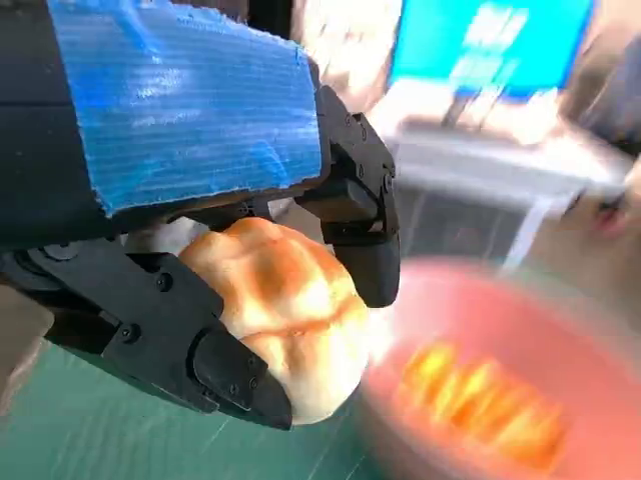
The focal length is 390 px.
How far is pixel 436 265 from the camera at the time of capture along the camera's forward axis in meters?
0.338

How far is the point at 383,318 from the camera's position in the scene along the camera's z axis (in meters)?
0.315

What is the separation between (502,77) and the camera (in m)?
1.101

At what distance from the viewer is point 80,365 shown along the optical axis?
30.0 centimetres

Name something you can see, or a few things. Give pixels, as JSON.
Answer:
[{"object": "bun", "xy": [290, 320]}]

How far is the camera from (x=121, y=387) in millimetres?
291
